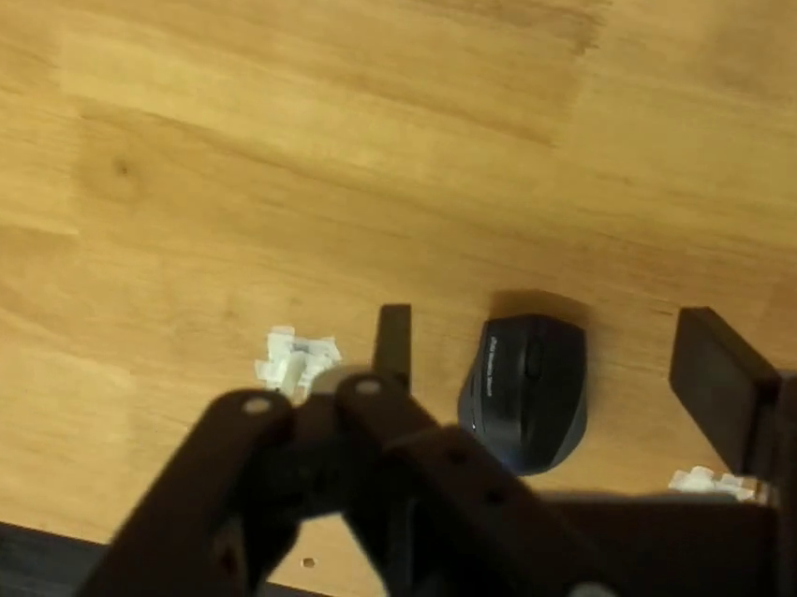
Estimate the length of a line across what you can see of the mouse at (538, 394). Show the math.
Real size ≈ 6.7 cm
Opposite edges: (460, 393), (586, 396)
Size in the image = √((586 − 460)² + (396 − 393)²) = 126 px
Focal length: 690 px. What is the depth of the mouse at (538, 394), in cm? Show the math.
Distance = focal length × real size ÷ size in the image = 690 × 6.7 ÷ 126 = 36.7 cm
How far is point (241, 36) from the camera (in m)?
0.323
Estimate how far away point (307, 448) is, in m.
0.113
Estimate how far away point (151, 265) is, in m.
0.372
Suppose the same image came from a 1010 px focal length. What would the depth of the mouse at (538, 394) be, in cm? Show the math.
Distance = focal length × real size ÷ size in the image = 1010 × 6.7 ÷ 126 = 53.7 cm
